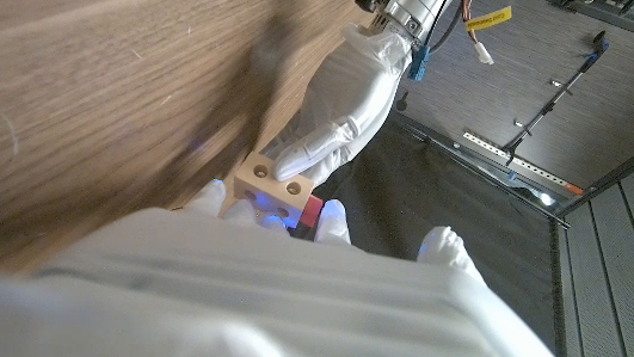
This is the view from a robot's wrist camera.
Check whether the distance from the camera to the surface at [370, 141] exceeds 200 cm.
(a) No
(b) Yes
a
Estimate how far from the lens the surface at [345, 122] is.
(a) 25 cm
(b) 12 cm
a
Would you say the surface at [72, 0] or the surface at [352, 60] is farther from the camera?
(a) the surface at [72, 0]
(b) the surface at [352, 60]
b
